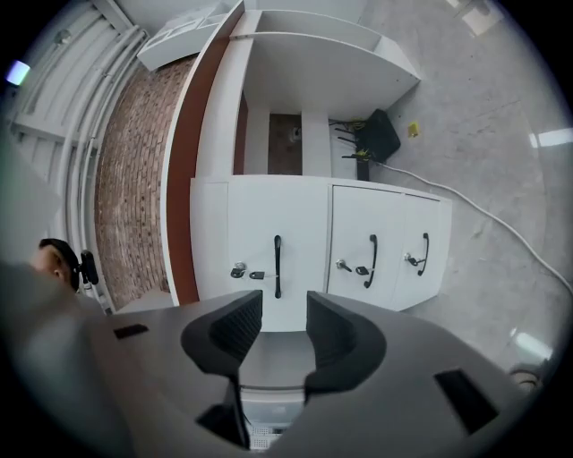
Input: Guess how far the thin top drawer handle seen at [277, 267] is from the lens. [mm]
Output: 218 mm
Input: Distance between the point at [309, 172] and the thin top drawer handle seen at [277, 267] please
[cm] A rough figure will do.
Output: 55 cm
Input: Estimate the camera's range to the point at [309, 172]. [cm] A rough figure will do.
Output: 63 cm
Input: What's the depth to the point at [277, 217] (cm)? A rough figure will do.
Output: 23 cm
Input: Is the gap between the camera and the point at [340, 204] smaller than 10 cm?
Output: No
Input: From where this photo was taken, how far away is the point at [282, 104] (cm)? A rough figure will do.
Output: 55 cm
